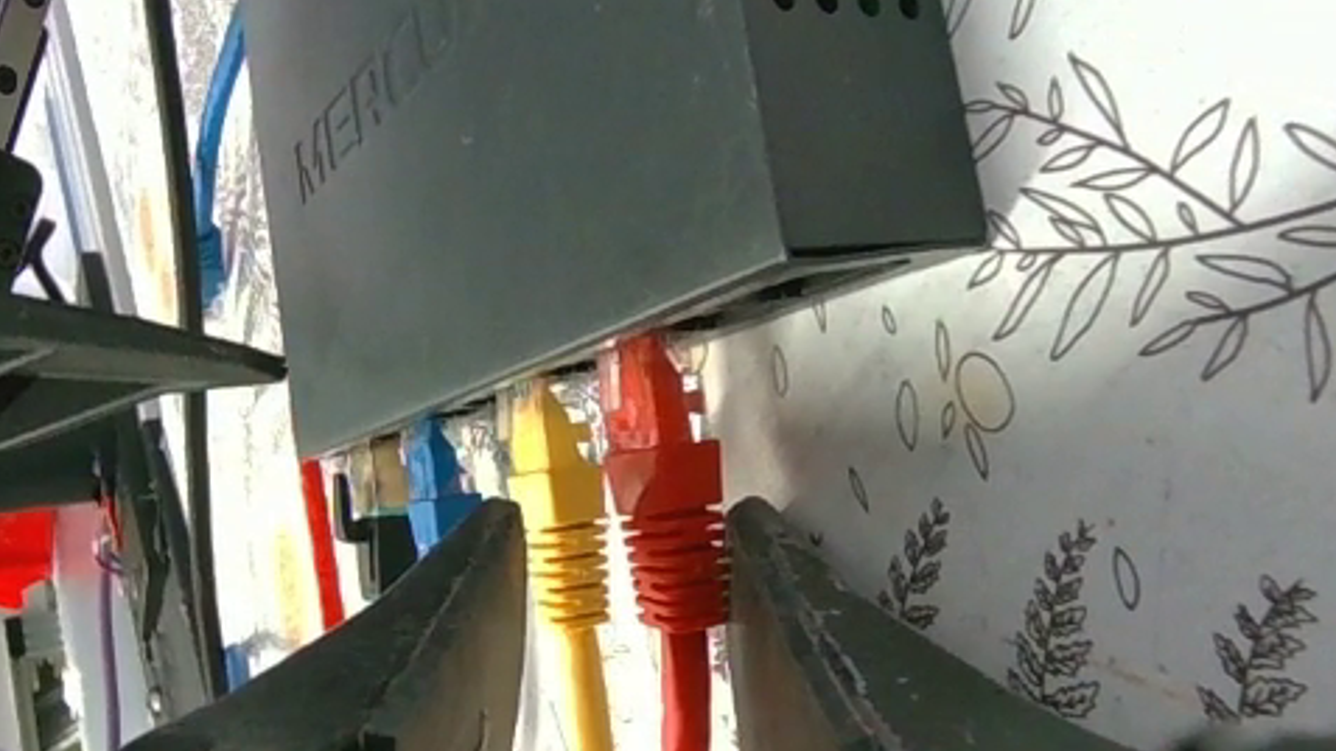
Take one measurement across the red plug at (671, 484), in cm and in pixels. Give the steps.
Physical size ~ 1.3 cm
Opposite edges: (612, 488), (721, 481)
Apparent size = sqrt((721 - 612)**2 + (488 - 481)**2) = 109 px
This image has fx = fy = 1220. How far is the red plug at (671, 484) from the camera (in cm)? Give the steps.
Depth = focal length * physical size / apparent size = 1220 * 1.3 / 109 = 14.6 cm
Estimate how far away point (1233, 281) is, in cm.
9.5
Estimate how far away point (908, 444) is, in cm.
12.8
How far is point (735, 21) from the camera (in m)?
0.106
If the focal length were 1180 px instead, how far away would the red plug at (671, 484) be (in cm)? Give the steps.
Depth = focal length * physical size / apparent size = 1180 * 1.3 / 109 = 14.1 cm
